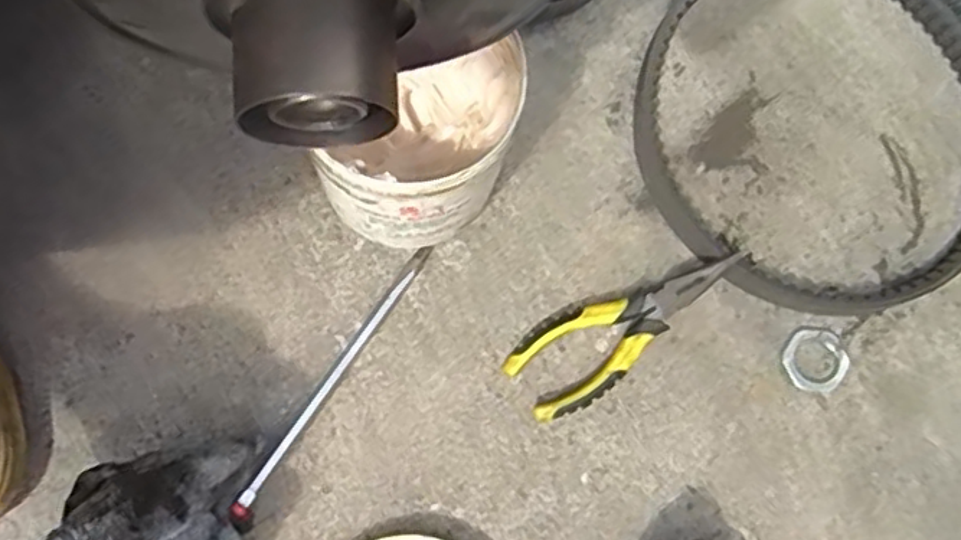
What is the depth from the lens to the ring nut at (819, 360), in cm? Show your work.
Edge pixels: (779, 361), (851, 361)
Real span across the line of sight ≈ 4.4 cm
Span in the image = 851 − 779 = 72 px
Focal length ≈ 820 px
Distance = focal length × real span ÷ span in the image = 820 × 4.4 ÷ 72 = 50.1 cm
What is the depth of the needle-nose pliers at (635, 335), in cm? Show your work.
Edge pixels: (531, 411), (741, 253)
Real span across the line of sight ≈ 16.0 cm
Span in the image = √((741 − 531)² + (411 − 253)²) = 263 px
Distance = focal length × real span ÷ span in the image = 820 × 16.0 ÷ 263 = 49.9 cm
